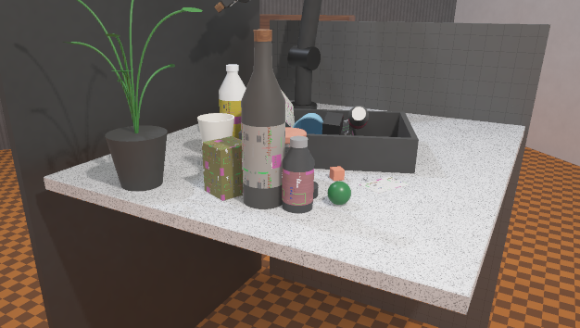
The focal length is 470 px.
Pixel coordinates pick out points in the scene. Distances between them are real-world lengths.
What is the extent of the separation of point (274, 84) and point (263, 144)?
0.326ft

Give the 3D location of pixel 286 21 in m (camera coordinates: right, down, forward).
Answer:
(-0.013, -0.496, 1.664)

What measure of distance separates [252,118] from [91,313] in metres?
0.808

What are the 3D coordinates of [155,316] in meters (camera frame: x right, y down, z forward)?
(-0.433, 0.490, 1.465)

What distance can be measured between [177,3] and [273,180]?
0.769 m

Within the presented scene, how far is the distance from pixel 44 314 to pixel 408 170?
149.3cm

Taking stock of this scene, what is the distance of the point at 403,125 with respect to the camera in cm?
114.4

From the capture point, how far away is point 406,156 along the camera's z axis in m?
1.005

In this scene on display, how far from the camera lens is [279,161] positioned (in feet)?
2.668

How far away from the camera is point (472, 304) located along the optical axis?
5.366 feet

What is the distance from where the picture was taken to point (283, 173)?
811mm

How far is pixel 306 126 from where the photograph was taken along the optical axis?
1.221 metres

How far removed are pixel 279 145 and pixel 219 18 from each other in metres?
0.863

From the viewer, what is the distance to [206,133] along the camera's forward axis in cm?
107.5

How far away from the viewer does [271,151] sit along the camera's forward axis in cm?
79.8

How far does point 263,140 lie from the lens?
2.584ft

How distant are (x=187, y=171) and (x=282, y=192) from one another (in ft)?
0.878

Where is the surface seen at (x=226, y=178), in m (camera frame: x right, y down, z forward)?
(-0.116, 0.026, 0.852)
